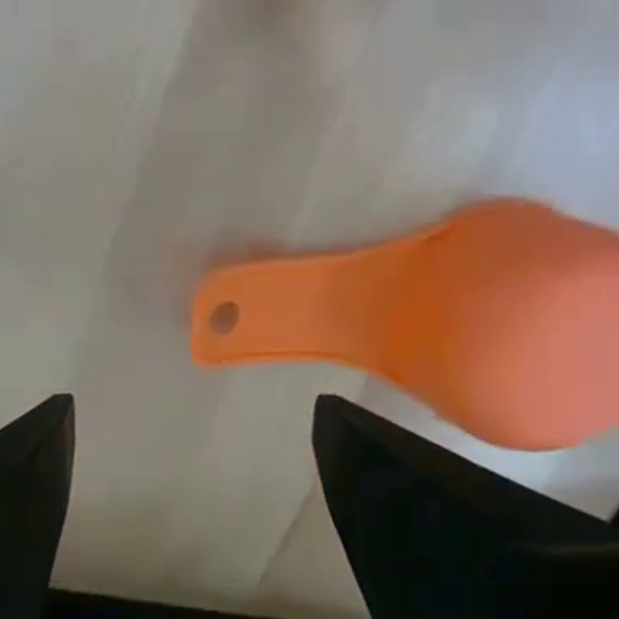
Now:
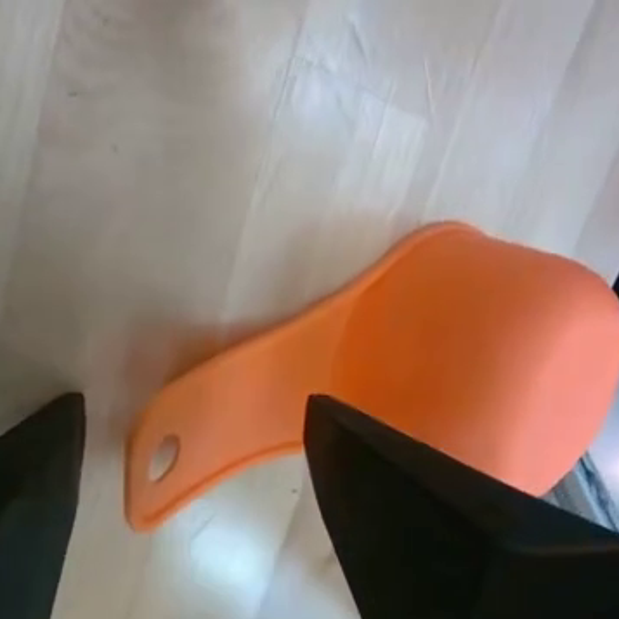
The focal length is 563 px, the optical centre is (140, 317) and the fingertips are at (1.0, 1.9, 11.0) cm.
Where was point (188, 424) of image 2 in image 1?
[247, 302]
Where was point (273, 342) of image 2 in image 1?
[328, 265]
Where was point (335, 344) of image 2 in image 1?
[386, 279]
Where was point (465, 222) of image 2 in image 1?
[544, 201]
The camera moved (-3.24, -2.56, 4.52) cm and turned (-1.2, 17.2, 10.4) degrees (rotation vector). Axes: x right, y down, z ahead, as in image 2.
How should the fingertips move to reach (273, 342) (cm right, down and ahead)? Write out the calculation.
In image 1: (328, 265)
Lens distortion: small
Without the rotation = (328, 265) rotated by (1.2, -17.2, -10.4) degrees = (141, 239)
Parallax in x = 141 - 273 = -132 px
Pixels from centre = 141 - 140 = 1 px
Depth = (focal length * move right - pixels from centre * move ahead) / parallax = (563 * (-3.24) - 1 * 4.52) / (-132) = (-1824.12 - 4.52) / (-132) = -1828.64 / (-132) = 13.9 cm
Right of the camera = (x - centre x) * depth / focal length = (273 - 140) * 13.9 / 563 = 3.3 cm
Down from the camera = (y - centre y) * depth / focal length = (342 - 317) * 13.9 / 563 = 0.6 cm
Offset = (right, down, depth) - fingertips = (3.3, 0.6, 13.9) - (1.0, 1.9, 11.0) = (2.3, -1.3, 2.9) cm
If I closed now, would that point be between the fingertips? no
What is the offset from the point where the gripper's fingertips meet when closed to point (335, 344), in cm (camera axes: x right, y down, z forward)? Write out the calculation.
In image 1: (386, 279)
Lens distortion: small
Without the rotation = (386, 279) rotated by (1.2, -17.2, -10.4) degrees = (194, 245)
Parallax in x = 194 - 335 = -141 px
Pixels from centre = 194 - 140 = 54 px
Depth = (focal length * move right - pixels from centre * move ahead) / parallax = (563 * (-3.24) - 54 * 4.52) / (-141) = (-1824.12 - 244.08) / (-141) = -2068.2 / (-141) = 14.7 cm
Right of the camera = (x - centre x) * depth / focal length = (335 - 140) * 14.7 / 563 = 5.1 cm
Down from the camera = (y - centre y) * depth / focal length = (344 - 317) * 14.7 / 563 = 0.7 cm
Offset = (right, down, depth) - fingertips = (5.1, 0.7, 14.7) - (1.0, 1.9, 11.0) = (4.1, -1.2, 3.7) cm
If I closed now, would that point be between the fingertips? no
